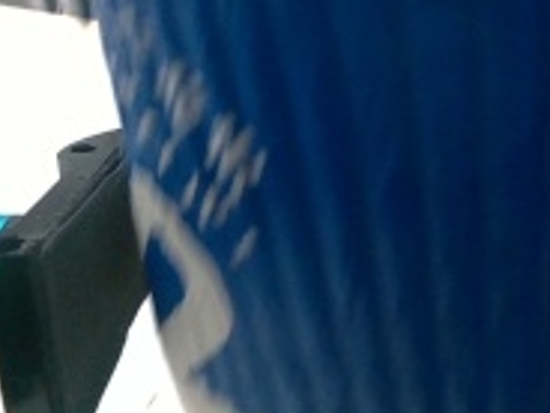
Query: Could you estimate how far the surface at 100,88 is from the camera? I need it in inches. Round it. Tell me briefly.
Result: I'd say 17 inches.
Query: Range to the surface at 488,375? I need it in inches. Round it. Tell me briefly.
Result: Somewhere near 3 inches.
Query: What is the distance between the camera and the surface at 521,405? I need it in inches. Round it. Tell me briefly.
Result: That's 3 inches.
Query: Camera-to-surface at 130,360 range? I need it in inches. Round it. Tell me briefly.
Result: About 10 inches.
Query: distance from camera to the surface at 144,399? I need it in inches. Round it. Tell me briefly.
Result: I'd say 9 inches.
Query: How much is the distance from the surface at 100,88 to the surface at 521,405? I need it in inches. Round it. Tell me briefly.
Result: 16 inches
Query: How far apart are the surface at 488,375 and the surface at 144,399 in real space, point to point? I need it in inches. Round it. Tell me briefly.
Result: Close to 7 inches.
